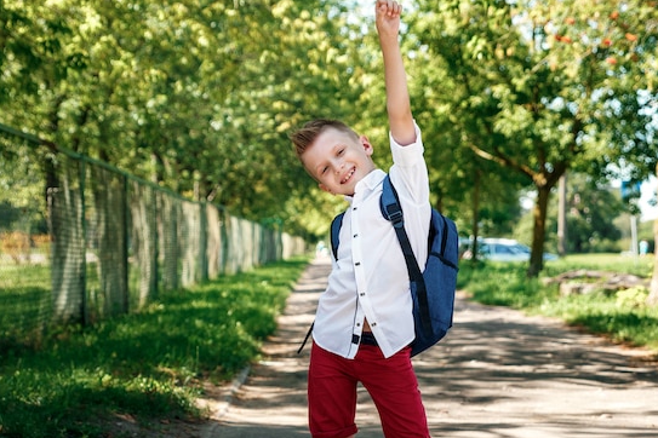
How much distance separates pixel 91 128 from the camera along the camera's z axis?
22.4 m

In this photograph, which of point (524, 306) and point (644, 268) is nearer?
point (524, 306)

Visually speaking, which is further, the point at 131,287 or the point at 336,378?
the point at 131,287

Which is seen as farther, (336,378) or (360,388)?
(360,388)

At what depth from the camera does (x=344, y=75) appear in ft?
44.9

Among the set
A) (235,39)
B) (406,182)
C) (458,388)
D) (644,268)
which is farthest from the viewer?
(644,268)

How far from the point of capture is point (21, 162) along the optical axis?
9449 millimetres

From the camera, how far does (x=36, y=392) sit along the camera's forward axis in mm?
6346

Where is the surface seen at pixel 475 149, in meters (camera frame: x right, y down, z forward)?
(4.19, -1.99, 28.13)

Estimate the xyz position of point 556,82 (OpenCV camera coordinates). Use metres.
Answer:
(5.28, -3.16, 22.83)

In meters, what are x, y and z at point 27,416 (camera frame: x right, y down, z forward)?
(-1.70, 1.12, 5.61)

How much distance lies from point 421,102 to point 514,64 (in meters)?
4.06

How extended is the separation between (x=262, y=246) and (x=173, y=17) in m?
34.4

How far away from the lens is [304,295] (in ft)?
76.8

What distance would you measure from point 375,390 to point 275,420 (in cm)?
359

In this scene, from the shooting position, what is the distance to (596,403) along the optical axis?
7.61 metres

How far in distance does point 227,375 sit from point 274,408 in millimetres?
1352

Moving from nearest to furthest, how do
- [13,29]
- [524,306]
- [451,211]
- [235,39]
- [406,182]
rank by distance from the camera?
1. [406,182]
2. [13,29]
3. [235,39]
4. [524,306]
5. [451,211]

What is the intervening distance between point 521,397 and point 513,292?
12331mm

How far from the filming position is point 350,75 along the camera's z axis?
558 inches

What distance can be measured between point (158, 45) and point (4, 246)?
241 inches

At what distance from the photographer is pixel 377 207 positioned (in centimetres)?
357

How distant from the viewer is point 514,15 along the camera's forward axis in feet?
37.6
